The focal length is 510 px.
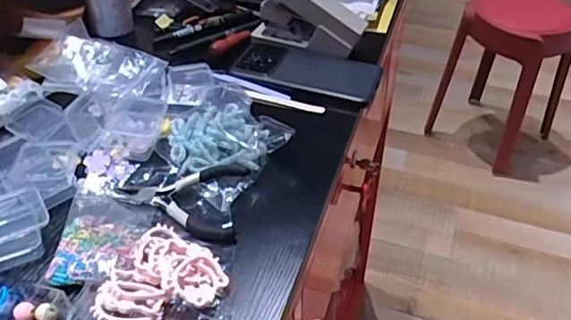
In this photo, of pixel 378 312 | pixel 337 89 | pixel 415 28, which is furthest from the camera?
pixel 415 28

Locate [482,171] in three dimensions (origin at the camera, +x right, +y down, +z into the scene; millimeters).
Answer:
(572, 32, 1493)

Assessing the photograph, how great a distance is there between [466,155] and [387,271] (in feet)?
1.60

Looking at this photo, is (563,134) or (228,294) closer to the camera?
(228,294)

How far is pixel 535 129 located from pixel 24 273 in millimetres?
1631

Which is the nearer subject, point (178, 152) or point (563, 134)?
point (178, 152)

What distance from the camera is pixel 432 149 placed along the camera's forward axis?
154.7 centimetres

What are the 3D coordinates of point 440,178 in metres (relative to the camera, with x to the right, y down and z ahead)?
(0.443, 0.052, 1.470)

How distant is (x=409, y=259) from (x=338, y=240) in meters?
0.18

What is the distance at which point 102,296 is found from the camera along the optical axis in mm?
335

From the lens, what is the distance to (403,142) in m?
1.56

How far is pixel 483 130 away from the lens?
1.59 m

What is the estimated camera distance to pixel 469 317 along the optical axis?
117.8 centimetres

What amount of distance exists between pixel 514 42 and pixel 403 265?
1.983 feet

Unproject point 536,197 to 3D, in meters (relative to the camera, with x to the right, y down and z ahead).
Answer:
(0.701, 0.104, 1.438)

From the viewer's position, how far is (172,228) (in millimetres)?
401

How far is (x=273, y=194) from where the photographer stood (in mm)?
455

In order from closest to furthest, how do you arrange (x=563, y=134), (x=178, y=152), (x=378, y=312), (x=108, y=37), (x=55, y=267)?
1. (x=55, y=267)
2. (x=178, y=152)
3. (x=108, y=37)
4. (x=378, y=312)
5. (x=563, y=134)

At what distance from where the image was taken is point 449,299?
1.20 m

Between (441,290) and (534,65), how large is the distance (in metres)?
0.59

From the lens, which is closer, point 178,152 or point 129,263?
point 129,263

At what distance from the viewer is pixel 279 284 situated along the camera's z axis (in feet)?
1.23

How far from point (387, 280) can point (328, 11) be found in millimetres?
841
